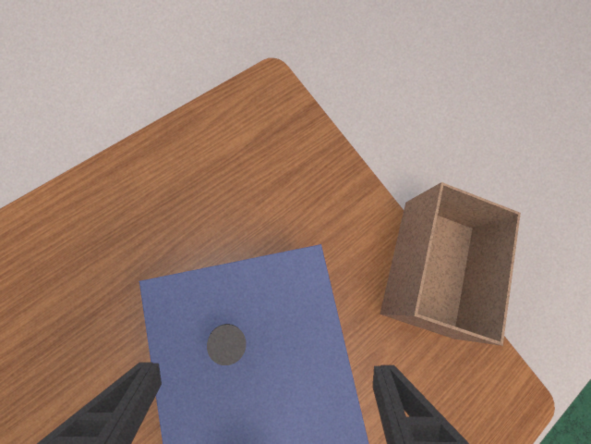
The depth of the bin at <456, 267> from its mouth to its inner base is 46 millimeters.
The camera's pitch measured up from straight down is 17°.
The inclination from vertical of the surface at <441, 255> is 90°.
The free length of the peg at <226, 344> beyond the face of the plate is 12 millimeters.
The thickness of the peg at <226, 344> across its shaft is 18 millimeters.
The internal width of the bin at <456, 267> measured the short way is 55 millimeters.
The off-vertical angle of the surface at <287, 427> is 90°.
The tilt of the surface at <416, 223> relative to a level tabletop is 90°.
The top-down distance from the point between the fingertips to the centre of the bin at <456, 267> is 145 millimeters.
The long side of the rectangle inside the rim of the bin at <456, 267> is 84 millimeters.
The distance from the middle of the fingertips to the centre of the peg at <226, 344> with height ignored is 10 millimeters.
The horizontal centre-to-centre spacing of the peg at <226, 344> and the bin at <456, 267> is 154 millimeters.
